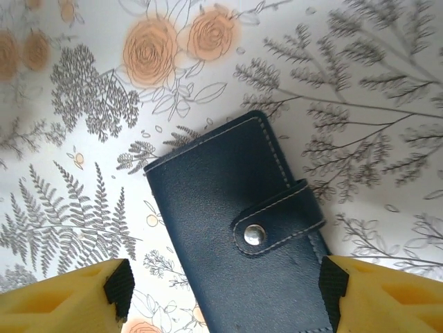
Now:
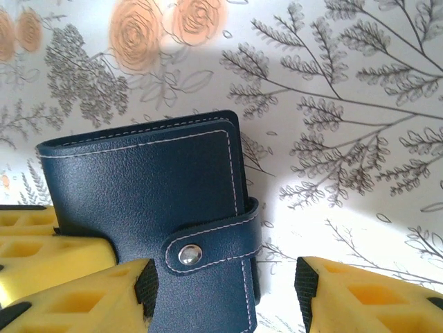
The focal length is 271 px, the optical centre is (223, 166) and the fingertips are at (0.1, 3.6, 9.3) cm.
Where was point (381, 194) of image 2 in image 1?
[388, 186]
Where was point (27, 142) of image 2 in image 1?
[21, 161]
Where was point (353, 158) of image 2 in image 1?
[360, 155]
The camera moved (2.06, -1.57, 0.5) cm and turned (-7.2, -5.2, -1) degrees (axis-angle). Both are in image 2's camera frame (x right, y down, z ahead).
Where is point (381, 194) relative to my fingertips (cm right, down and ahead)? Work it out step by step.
Same point in image 1: (388, 186)
Lens distortion: small
With the camera's turn undone = (388, 186) rotated by (7.2, 5.2, 1) degrees = (423, 155)
Disparity in x = 423 - 381 = 42 px
Pixels from centre = 423 - 223 = 200 px
Depth = (focal length * move right - pixels from centre * move ahead) / disparity = (271 * 2.06 - 200 * 0.5) / 42 = (558.26 - 100) / 42 = 458.26 / 42 = 10.9 cm
Right of the camera = (x - centre x) * depth / focal length = (381 - 223) * 10.9 / 271 = 6.4 cm
Down from the camera = (y - centre y) * depth / focal length = (194 - 166) * 10.9 / 271 = 1.1 cm
Offset = (right, down, depth) - fingertips = (6.4, 1.1, 10.9) - (0.1, 3.6, 9.3) = (6.3, -2.5, 1.6) cm
Between the fingers? no
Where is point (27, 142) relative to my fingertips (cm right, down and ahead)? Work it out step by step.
Same point in image 1: (21, 161)
Lens distortion: small
With the camera's turn undone = (21, 161) rotated by (7.2, 5.2, 1) degrees = (55, 125)
Disparity in x = 55 - 27 = 28 px
Pixels from centre = 55 - 223 = -168 px
Depth = (focal length * move right - pixels from centre * move ahead) / disparity = (271 * 2.06 - (-168) * 0.5) / 28 = (558.26 - (-84)) / 28 = 642.26 / 28 = 22.9 cm
Right of the camera: about -16.8 cm
Down from the camera: about -2.0 cm
Offset = (right, down, depth) - fingertips = (-16.8, -2.0, 22.9) - (0.1, 3.6, 9.3) = (-16.9, -5.6, 13.6) cm
Between the fingers? no
